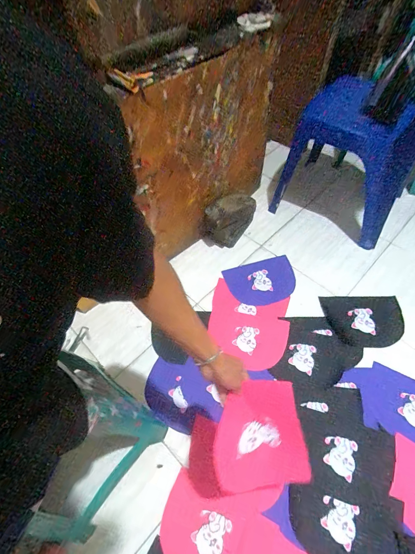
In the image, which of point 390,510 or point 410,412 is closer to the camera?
point 390,510

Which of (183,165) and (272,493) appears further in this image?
(183,165)

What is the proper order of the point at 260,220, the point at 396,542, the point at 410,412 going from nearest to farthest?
the point at 396,542
the point at 410,412
the point at 260,220

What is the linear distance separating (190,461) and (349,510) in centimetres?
44.3

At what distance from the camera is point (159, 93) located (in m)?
0.726

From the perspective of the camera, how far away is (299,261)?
4.403 ft

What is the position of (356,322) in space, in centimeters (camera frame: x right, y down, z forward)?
(55.4, 17.0, 104.6)

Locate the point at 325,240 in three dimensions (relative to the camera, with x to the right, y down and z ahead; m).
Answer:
(0.556, -0.173, 1.328)

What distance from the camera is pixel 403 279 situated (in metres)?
1.331

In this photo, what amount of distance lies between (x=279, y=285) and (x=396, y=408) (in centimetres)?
55.2

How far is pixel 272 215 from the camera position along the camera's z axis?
4.601 ft

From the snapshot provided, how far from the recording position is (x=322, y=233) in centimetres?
133.2

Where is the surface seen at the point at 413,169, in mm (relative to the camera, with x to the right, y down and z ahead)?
(987, -515, 1354)

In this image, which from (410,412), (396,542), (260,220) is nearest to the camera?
(396,542)

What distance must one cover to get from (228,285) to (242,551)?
79.6 cm

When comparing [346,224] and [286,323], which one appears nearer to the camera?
[286,323]

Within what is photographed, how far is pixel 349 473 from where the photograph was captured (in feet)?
2.593

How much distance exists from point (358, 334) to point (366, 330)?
4.1cm

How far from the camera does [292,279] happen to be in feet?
3.793

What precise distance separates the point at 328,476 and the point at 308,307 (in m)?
0.552

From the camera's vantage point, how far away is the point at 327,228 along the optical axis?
52.42 inches

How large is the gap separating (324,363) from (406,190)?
41.21 inches

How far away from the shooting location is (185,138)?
2.813ft
